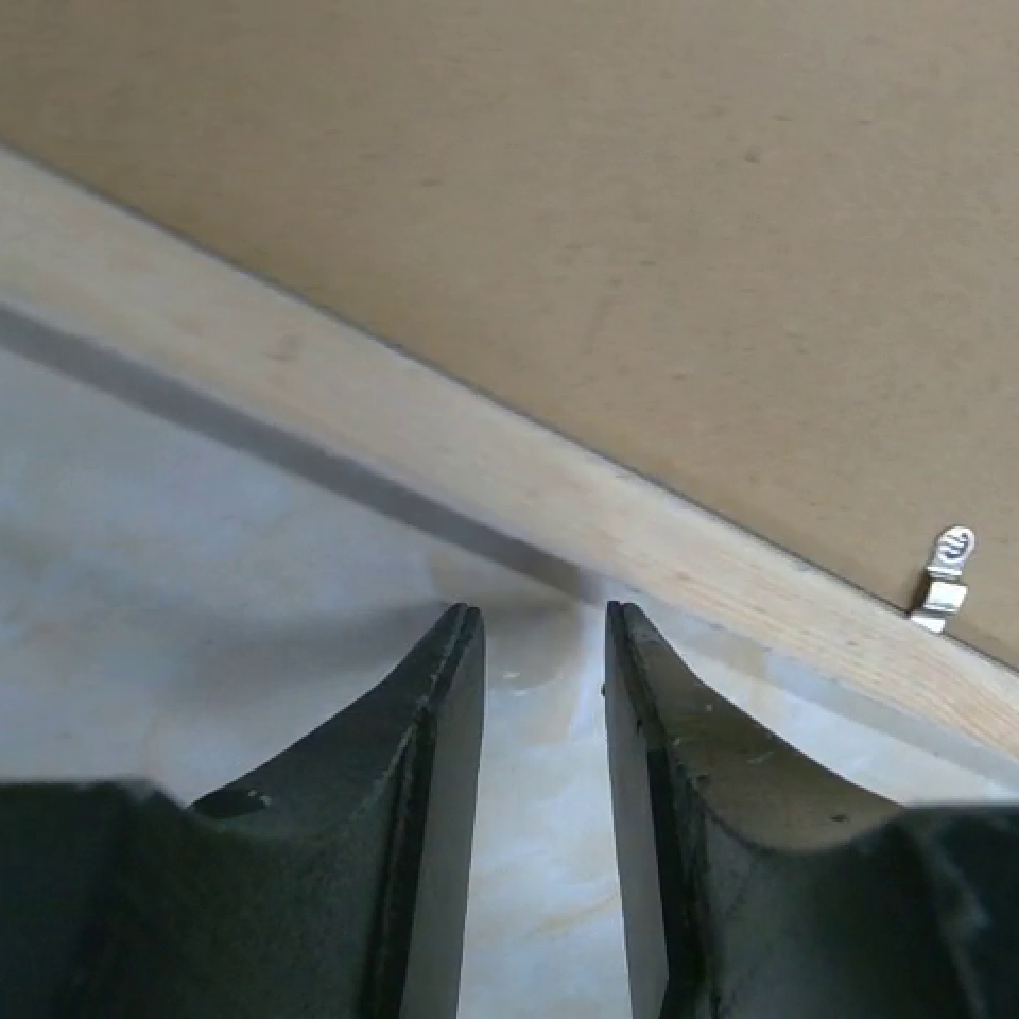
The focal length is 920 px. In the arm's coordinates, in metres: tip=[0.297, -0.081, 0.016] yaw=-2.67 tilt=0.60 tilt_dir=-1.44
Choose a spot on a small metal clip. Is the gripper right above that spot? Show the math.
Small metal clip: at (943, 593)
Where the gripper would land: (535, 612)
Error right in the picture ≈ 0.076 m
Error up in the picture ≈ -0.001 m
Picture right, in the arm's axes = (cos(yaw), sin(yaw)) = (cos(-2.67), sin(-2.67)) = (-0.891, -0.454)
Picture up, in the arm's axes = (-sin(yaw), cos(yaw)) = (0.454, -0.891)
Move = error right * picture right + error up * picture up = 0.076 * (-0.891, -0.454) + (-0.001) * (0.454, -0.891) = (-0.068, -0.034) m
Goal = tip + move = (0.297, -0.081) + (-0.068, -0.034) = (0.229, -0.115) m
Distance to move = sqrt((-0.068)^2 + (-0.034)^2) = 0.076 m
Lined up (within 0.02 m)? 0.076 >= 0.02, so no
